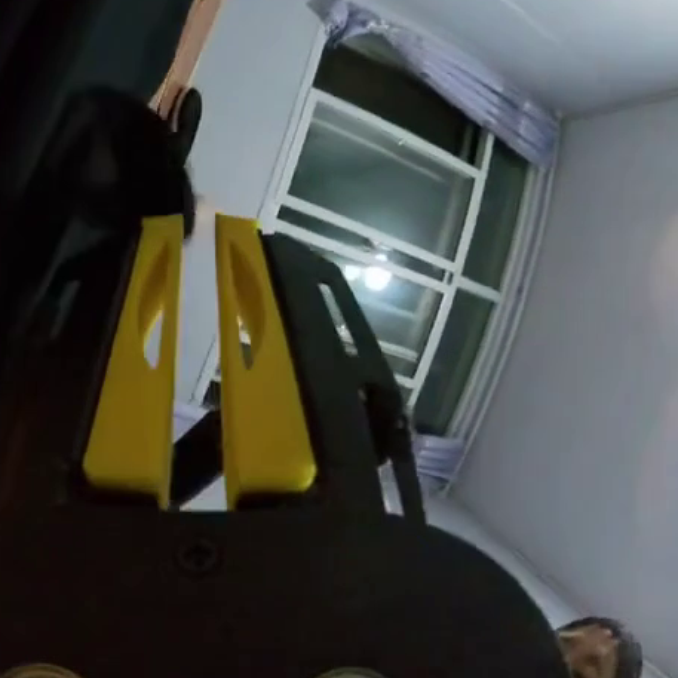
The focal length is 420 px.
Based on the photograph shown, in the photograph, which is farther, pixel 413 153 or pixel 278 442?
pixel 413 153

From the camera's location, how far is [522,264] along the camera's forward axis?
3638mm

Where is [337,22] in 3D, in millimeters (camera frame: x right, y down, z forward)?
(141, -2271, 2543)

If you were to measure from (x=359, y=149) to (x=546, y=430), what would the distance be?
101.69 inches

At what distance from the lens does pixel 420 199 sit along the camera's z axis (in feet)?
10.885

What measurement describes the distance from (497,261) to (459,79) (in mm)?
1571

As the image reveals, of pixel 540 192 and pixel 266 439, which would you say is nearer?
pixel 266 439

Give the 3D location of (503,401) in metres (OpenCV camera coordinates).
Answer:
(1.443, 0.579, 3.675)

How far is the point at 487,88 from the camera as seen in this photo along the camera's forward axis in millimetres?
3148

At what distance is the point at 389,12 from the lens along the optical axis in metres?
2.676

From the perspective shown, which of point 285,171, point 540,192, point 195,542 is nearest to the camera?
point 195,542

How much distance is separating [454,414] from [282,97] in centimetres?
299.8

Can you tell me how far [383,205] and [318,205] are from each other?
1.814 feet

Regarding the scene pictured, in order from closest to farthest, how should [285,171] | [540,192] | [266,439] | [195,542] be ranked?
[195,542]
[266,439]
[285,171]
[540,192]

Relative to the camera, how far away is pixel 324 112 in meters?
2.820

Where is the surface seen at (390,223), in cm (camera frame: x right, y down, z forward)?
(43.2, -88.0, 326.4)

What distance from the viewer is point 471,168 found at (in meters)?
3.379

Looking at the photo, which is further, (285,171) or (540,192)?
(540,192)

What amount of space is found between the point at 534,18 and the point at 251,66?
2147 mm

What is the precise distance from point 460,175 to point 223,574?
377.0 cm

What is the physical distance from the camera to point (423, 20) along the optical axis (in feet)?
9.028

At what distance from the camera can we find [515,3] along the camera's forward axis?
2.286 meters

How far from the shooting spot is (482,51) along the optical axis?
2.940 metres
